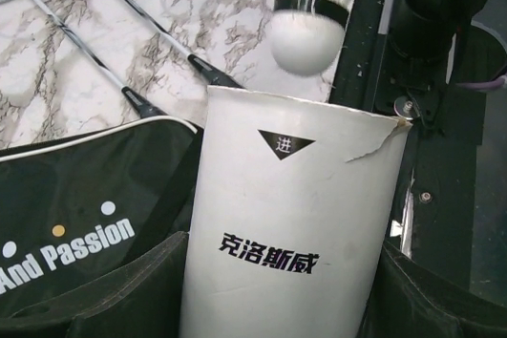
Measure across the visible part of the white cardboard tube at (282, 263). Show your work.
True size ≈ 5.5 cm
Endpoints: (188, 251), (374, 276)
Size in the image = √((374 - 188)² + (276 - 251)²) = 188 px
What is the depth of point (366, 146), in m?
0.092
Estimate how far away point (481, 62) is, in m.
0.417
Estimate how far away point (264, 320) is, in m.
0.095
